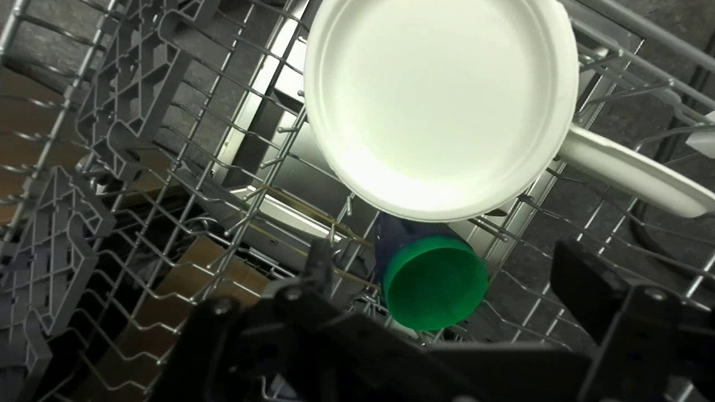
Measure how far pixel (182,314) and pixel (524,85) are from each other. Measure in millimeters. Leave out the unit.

374

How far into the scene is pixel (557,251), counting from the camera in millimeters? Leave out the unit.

156

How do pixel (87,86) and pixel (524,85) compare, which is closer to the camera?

pixel (524,85)

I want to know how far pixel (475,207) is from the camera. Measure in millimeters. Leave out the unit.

263

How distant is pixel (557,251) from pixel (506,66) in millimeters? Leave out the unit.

135

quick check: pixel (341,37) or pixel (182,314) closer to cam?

pixel (341,37)

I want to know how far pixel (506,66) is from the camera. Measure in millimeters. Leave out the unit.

246

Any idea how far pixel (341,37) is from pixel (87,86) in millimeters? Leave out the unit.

180

